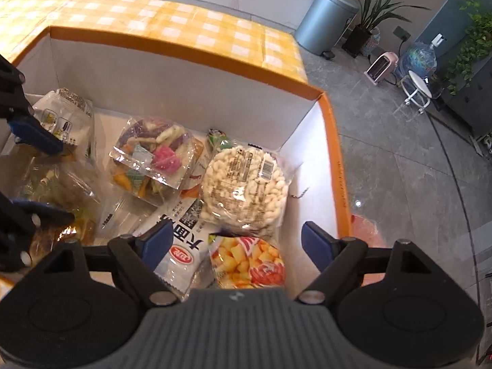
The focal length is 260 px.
From this photo, how wide is the round puffed-snack pack at (x=246, y=187)?
a. 81 mm
b. 44 mm
a

Which is nearer in depth, the round puffed-snack pack at (x=246, y=187) or the bench at (x=161, y=21)?
a. the bench
b. the round puffed-snack pack
b

